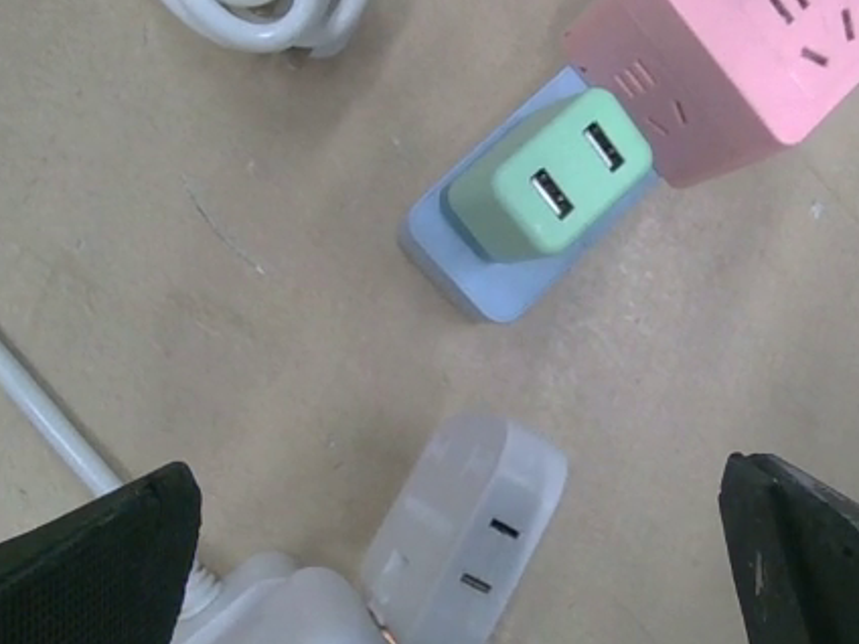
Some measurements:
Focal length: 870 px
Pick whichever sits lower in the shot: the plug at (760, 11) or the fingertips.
the fingertips
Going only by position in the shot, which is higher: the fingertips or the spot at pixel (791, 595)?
the fingertips
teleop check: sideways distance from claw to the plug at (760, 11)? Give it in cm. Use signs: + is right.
+6.6
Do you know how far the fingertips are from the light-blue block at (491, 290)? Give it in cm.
10.5
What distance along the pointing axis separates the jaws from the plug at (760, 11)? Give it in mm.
115
